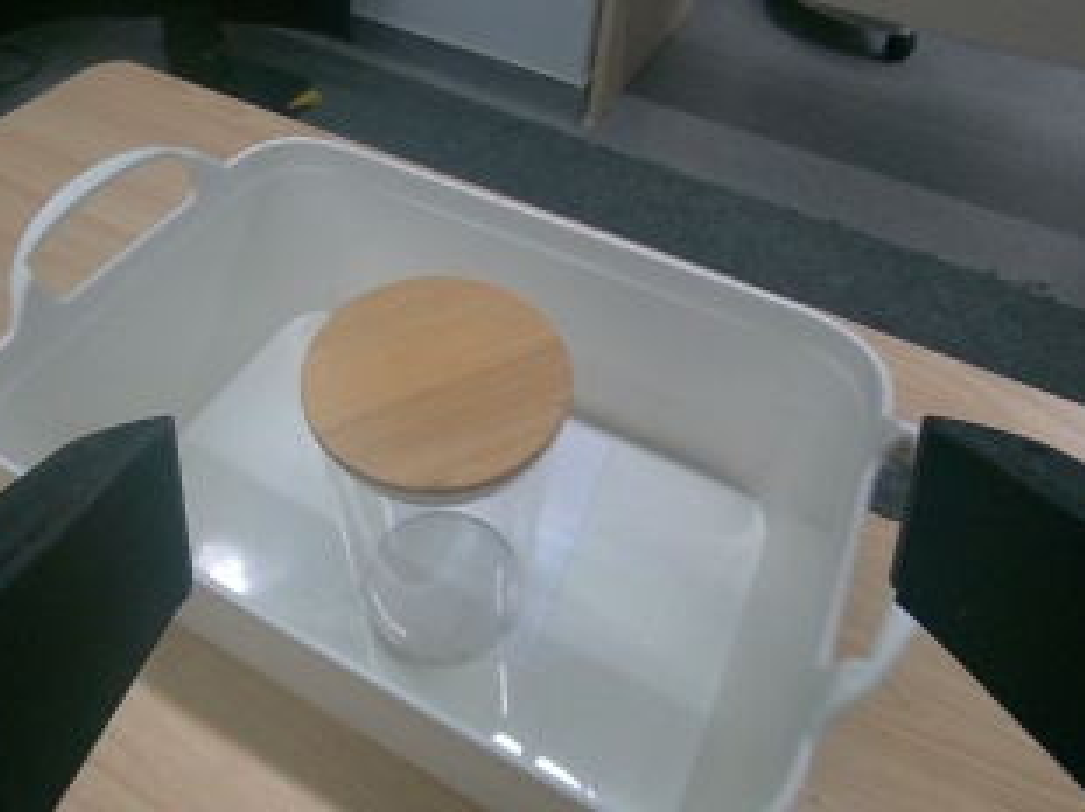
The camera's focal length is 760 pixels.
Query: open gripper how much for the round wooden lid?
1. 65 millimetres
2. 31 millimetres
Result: 1. 65 millimetres
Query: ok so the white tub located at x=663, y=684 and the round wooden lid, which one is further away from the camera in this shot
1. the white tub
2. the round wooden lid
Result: 1. the white tub
